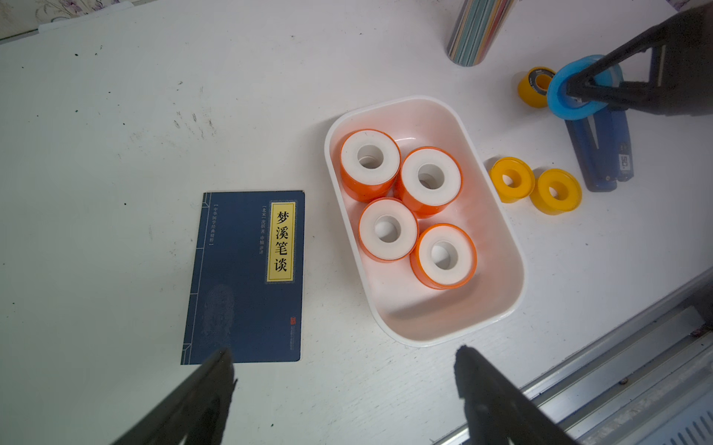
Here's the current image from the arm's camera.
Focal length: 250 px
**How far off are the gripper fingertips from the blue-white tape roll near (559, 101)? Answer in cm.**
About 33.7 cm straight-line.

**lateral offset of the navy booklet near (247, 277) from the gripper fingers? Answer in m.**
Should be 0.122 m to the left.

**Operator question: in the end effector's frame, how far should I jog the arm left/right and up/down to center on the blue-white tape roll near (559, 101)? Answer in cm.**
The gripper should go 22.8 cm to the right and 7.3 cm up.

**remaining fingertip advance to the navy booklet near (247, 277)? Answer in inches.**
Looks like 6.6 in.

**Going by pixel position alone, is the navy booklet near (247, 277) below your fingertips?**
No.

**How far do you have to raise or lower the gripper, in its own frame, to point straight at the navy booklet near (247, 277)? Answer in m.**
In gripper coordinates, the vertical correction needed to align with the navy booklet near (247, 277) is 0.098 m down.

